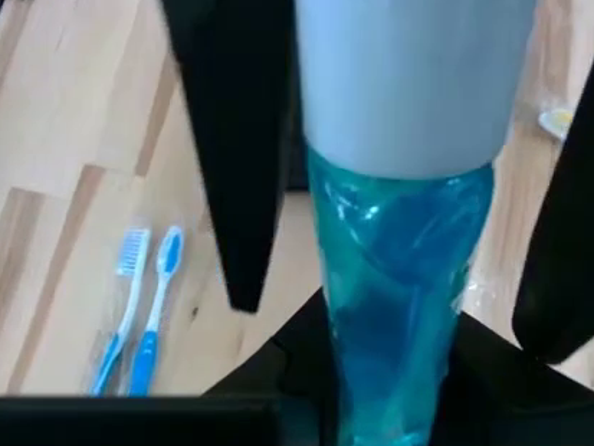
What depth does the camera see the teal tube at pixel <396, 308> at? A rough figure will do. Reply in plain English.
The distance between the lens and the teal tube at pixel <396, 308> is 2 in.
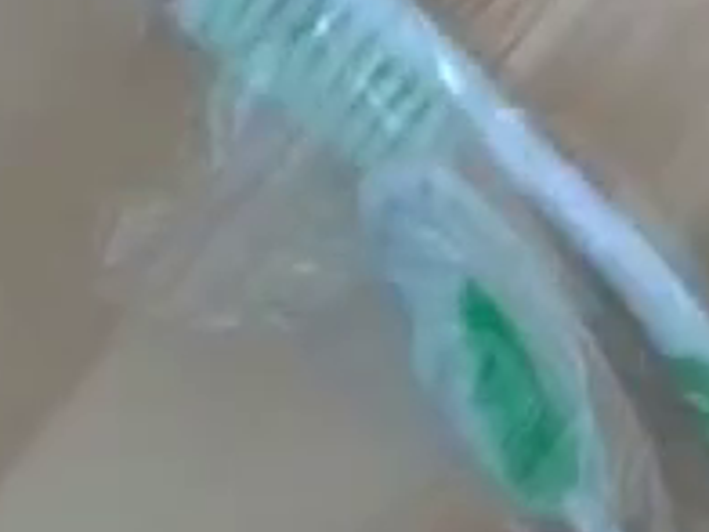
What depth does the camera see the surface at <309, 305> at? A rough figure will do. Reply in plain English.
The distance between the lens and the surface at <309, 305> is 5 in.
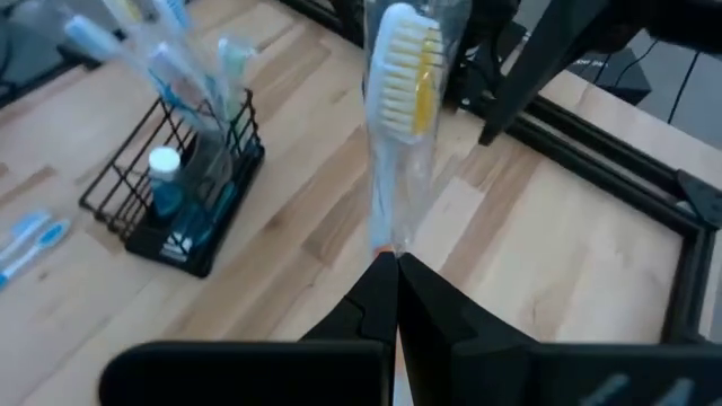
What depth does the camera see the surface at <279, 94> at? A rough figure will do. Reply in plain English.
The distance between the lens and the surface at <279, 94> is 18 in.
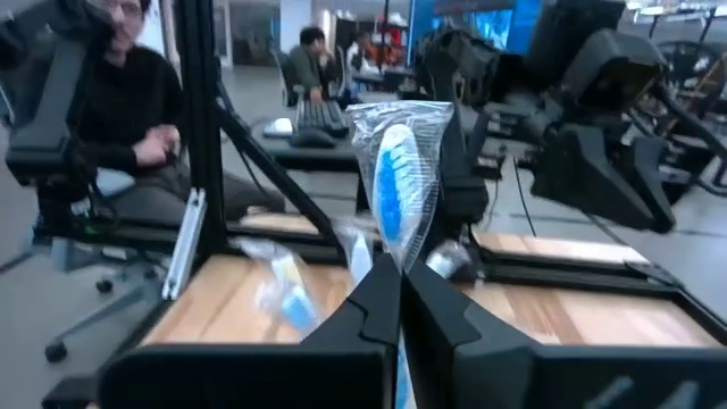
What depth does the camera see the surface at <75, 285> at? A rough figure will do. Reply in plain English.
The distance between the lens and the surface at <75, 285> is 65 in.
